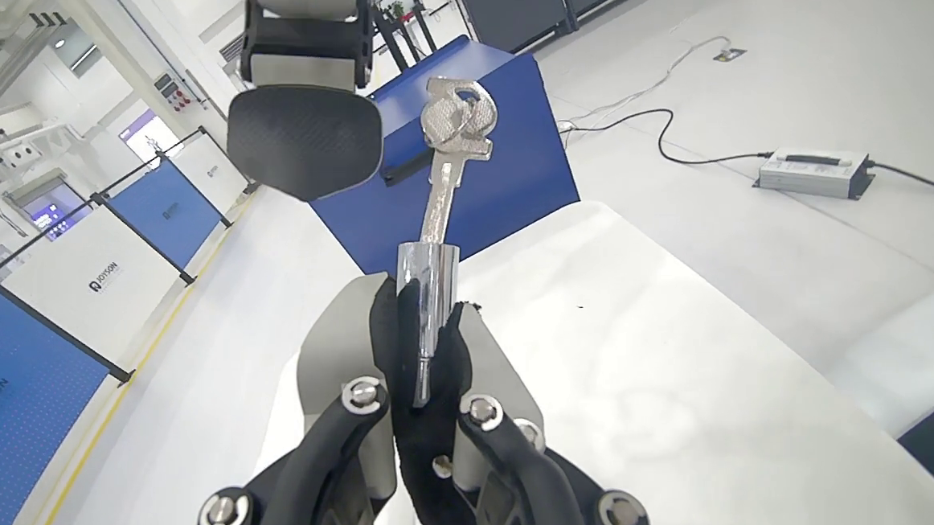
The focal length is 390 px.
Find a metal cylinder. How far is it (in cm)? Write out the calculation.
Location: (432, 264)
Opposite edges: (420, 406), (429, 243)
Span in the image = sqrt((429 - 420)^2 + (406 - 243)^2) = 163 px
True span ≈ 4.8 cm
Depth = focal length * true span / span in the image = 390 * 4.8 / 163 = 11.5 cm
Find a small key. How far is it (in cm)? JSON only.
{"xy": [457, 125], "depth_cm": 12.3}
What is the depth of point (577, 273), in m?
0.488
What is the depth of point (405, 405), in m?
0.109
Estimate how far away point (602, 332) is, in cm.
40.8
